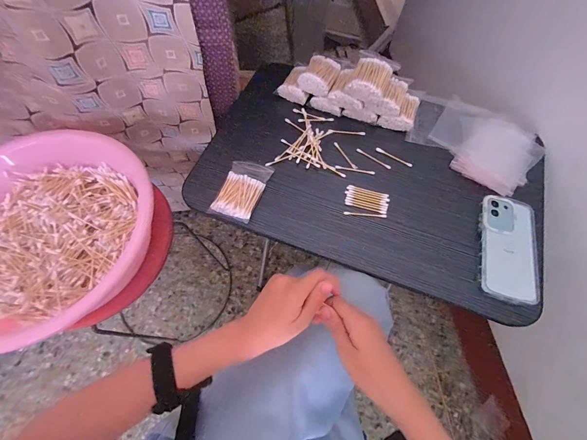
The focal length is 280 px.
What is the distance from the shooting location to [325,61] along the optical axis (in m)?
0.530

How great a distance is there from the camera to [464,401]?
0.753 metres

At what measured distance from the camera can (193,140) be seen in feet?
2.022

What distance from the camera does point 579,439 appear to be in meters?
0.488

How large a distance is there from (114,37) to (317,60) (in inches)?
13.14

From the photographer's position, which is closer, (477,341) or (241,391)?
(241,391)

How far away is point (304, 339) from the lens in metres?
0.388

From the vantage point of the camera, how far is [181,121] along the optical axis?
1.842 feet

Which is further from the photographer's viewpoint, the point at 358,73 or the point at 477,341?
the point at 477,341

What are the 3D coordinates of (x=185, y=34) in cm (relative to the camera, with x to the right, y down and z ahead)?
(-16.4, -28.2, 42.2)

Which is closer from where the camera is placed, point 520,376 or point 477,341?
point 520,376

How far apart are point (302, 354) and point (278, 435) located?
0.309 ft

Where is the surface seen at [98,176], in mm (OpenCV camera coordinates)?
(-356, -79, 505)

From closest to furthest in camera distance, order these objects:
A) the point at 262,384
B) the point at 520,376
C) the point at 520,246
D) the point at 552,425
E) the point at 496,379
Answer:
the point at 262,384 → the point at 520,246 → the point at 552,425 → the point at 520,376 → the point at 496,379

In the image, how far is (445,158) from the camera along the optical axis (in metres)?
0.494

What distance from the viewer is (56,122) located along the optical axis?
52.7 centimetres

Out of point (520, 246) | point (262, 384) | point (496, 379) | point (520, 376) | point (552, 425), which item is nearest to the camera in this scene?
point (262, 384)

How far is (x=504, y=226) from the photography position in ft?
1.419

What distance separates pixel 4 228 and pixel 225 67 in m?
0.455

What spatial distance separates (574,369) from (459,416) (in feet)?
1.196

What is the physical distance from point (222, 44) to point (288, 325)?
446 mm

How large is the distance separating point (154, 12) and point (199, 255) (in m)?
0.685

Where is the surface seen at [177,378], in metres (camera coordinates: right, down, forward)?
(-0.123, 0.169, 0.294)
